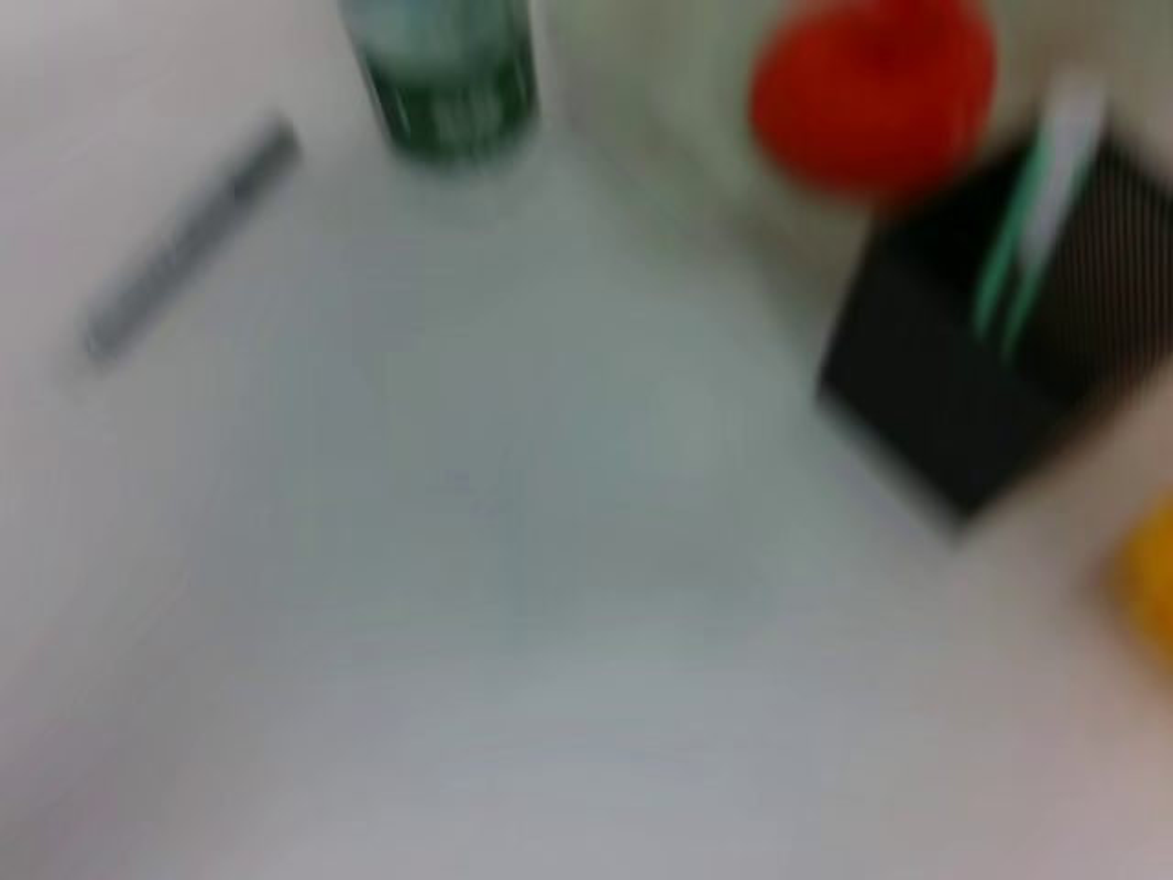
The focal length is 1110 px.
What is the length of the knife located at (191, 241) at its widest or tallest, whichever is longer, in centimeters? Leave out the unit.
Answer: 10.6
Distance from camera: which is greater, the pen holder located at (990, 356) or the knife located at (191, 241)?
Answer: knife
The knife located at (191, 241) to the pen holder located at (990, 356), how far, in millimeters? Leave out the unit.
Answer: 270
